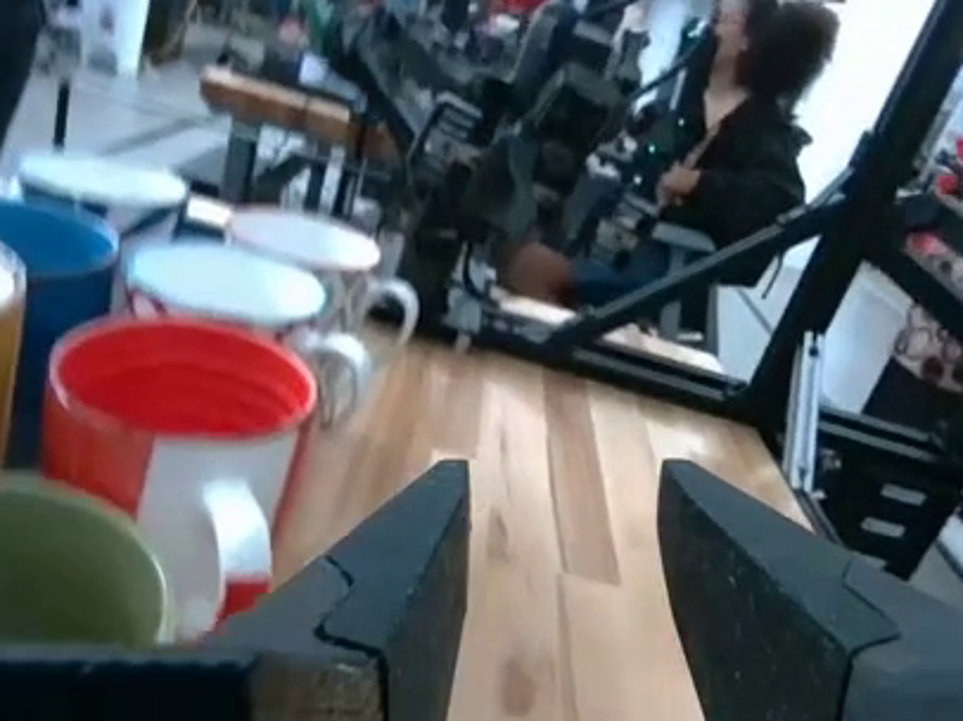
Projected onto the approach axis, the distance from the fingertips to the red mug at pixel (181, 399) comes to 16.3cm.
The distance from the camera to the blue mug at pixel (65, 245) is 34.6cm.
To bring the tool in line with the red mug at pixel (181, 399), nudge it left.
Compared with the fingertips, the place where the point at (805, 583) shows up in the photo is lower.
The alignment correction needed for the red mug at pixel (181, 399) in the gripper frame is 13.0cm to the left and 5.4cm down.
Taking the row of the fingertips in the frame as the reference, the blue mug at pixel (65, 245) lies above it.
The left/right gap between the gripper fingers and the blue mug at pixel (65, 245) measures 21.1cm to the left.
